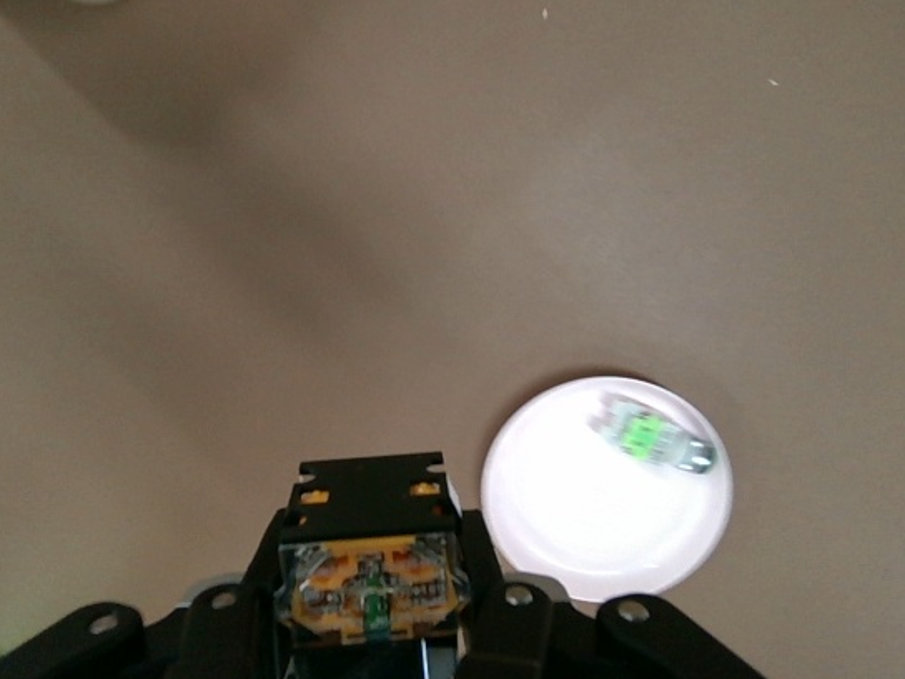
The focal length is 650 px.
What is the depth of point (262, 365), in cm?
51.0
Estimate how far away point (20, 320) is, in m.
0.517
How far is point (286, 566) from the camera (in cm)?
11.9
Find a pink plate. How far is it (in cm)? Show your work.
Location: (578, 530)
Edge pixels: (500, 431), (716, 545)
Size in the image = √((716 - 500)² + (545 - 431)²) = 244 px
Physical size ≈ 19.1 cm
Depth = focal length · physical size / size in the image = 650 · 19.1 / 244 = 50.9 cm
